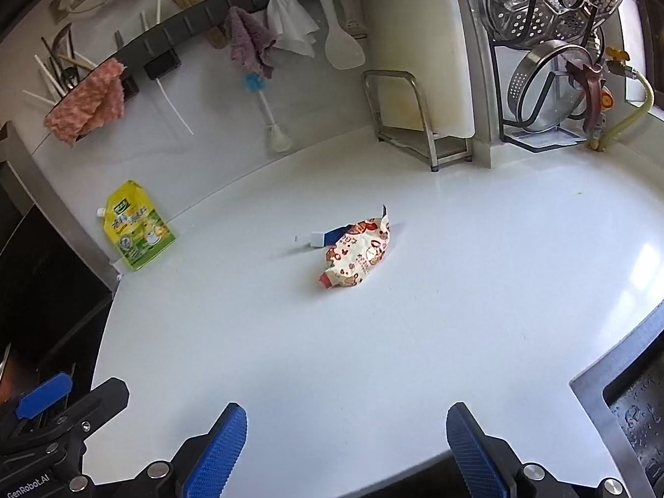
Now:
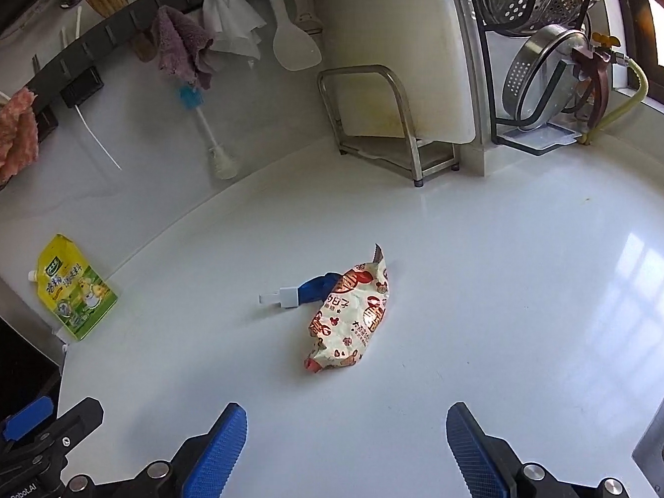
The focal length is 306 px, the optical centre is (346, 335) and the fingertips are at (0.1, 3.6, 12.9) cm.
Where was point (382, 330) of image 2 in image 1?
[381, 266]
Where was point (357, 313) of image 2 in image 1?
[362, 249]
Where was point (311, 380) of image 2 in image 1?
[322, 294]
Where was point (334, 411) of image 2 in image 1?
[334, 314]
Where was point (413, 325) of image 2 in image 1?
[406, 270]
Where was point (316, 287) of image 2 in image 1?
[338, 233]
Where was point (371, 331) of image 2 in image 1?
[371, 264]
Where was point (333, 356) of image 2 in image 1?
[339, 273]
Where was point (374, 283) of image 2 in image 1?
[377, 231]
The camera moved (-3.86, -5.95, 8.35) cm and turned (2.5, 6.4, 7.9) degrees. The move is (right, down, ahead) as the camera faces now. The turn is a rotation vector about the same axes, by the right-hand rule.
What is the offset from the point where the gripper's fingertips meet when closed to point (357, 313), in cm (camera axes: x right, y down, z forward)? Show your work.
Match in image 1: (362, 249)
Lens distortion: too large to triangulate
Depth ≈ 23.2 cm
Right of the camera = (x − centre x) × depth / focal length = (357 − 346) × 23.2 / 306 = 0.8 cm
Down from the camera = (y − centre y) × depth / focal length = (313 − 335) × 23.2 / 306 = -1.7 cm
From the fingertips = (right, down, depth) − fingertips = (0.8, -1.7, 23.2) − (0.1, 3.6, 12.9) = (0.7, -5.3, 10.3) cm
Between the fingers? no
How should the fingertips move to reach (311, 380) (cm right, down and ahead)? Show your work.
Match in image 1: (322, 294)
Lens distortion: small
With the camera's turn undone = (322, 294) rotated by (-2.5, -6.4, -7.9) degrees = (283, 313)
Disparity in y = 313 − 380 = -67 px
Pixels from centre = 313 − 335 = -22 px
Depth = (focal length × move down − pixels from centre × move ahead) / disparity = (306 × (-5.95) − (-22) × 8.35) / (-67) = (-1820.7 − (-183.7)) / (-67) = -1637 / (-67) = 24.4 cm
Right of the camera = (x − centre x) × depth / focal length = (311 − 346) × 24.4 / 306 = -2.8 cm
Down from the camera = (y − centre y) × depth / focal length = (380 − 335) × 24.4 / 306 = 3.6 cm
From the fingertips = (right, down, depth) − fingertips = (-2.8, 3.6, 24.4) − (0.1, 3.6, 12.9) = (-2.9, 0.0, 11.5) cm
Between the fingers? no
